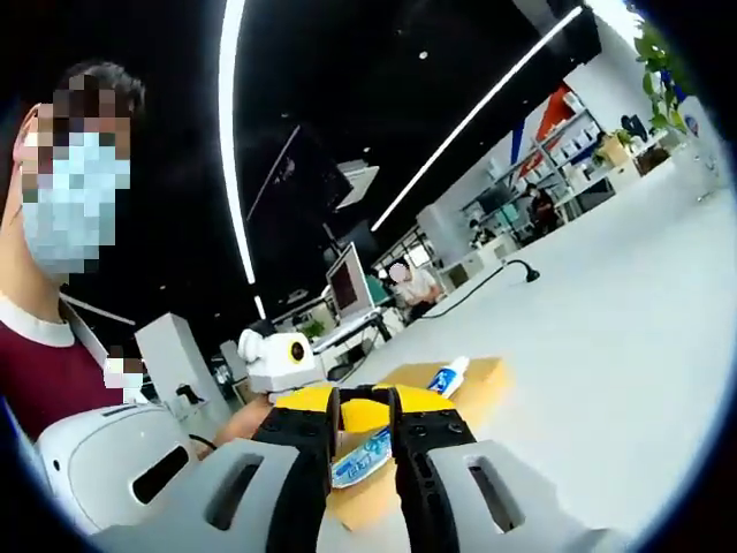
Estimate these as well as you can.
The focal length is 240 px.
Checking: how far is the point at (185, 357) from my camera right now? I need it in m. Leave out the unit. Answer: 3.16
Checking: how far is the point at (430, 88) from my camera right now? I need it in m. Leave out the unit. Answer: 2.90
Checking: how far is the point at (396, 118) from my camera right now? I need it in m. Leave out the unit. Answer: 3.35
Checking: how far is the point at (546, 301) from my camera right now? I need it in m. Leave out the unit. Answer: 0.30
Checking: how far is the point at (251, 445) from my camera right now? I need it in m. Leave out the unit. Answer: 0.05
